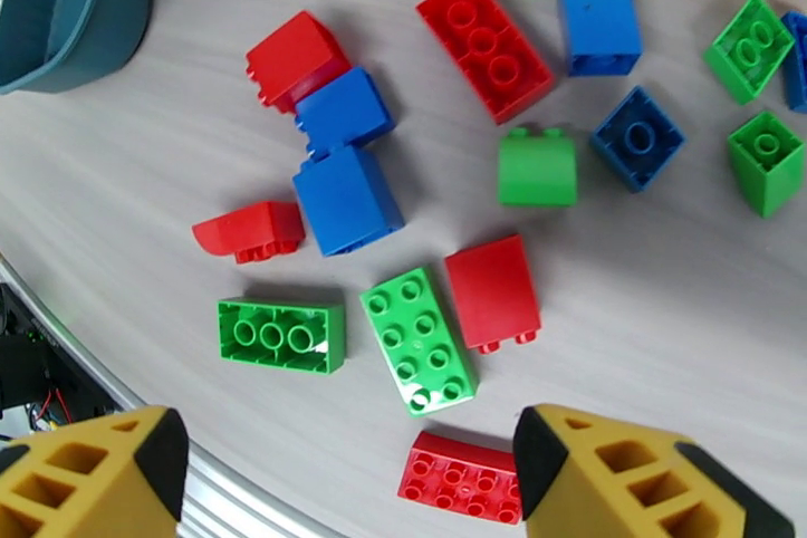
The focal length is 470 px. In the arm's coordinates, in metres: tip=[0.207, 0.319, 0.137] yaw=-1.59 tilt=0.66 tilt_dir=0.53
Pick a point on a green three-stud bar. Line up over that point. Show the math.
Green three-stud bar: at (280, 335)
Going straight down, the gripper lands at: (457, 342)
Gap right in the picture ≈ -0.084 m
Gap up in the picture ≈ -0.004 m
Picture right, in the arm's axes = (cos(yaw), sin(yaw)) = (cos(-1.59), sin(-1.59)) = (-0.019, -1.000)
Picture up, in the arm's axes = (-sin(yaw), cos(yaw)) = (1.000, -0.019)
Move = gap right · picture right + gap up · picture up = -0.084 · (-0.019, -1.000) + (-0.004) · (1.000, -0.019) = (-0.002, 0.084) m
Target = tip + move = (0.207, 0.319) + (-0.002, 0.084) = (0.205, 0.403) m
Length of the move = √((-0.002)² + 0.084²) = 0.084 m
Lined up to begin with (within 0.02 m)? 0.084 ≥ 0.02, so no
